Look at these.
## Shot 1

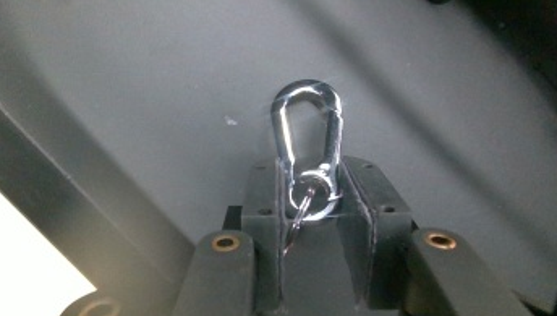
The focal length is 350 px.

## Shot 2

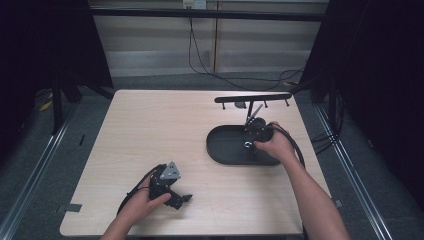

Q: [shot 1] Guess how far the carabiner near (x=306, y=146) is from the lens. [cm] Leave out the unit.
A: 10.4
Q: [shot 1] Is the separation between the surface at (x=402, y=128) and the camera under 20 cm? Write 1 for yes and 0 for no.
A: 1
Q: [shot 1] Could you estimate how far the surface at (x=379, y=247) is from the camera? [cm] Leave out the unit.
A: 7.6
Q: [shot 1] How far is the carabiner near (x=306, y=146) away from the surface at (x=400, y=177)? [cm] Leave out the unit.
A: 4.3
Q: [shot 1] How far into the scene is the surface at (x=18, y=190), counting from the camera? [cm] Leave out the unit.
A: 10.2
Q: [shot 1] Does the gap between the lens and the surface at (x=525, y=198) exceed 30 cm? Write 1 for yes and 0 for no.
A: 0
